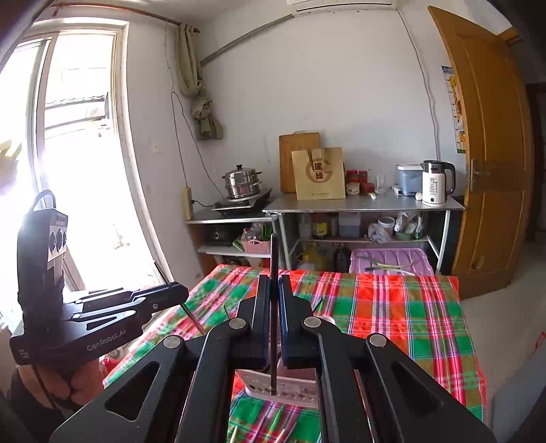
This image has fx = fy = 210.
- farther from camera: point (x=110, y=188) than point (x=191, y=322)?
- Yes.
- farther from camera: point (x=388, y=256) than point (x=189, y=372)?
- Yes.
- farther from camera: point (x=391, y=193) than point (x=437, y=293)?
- Yes.
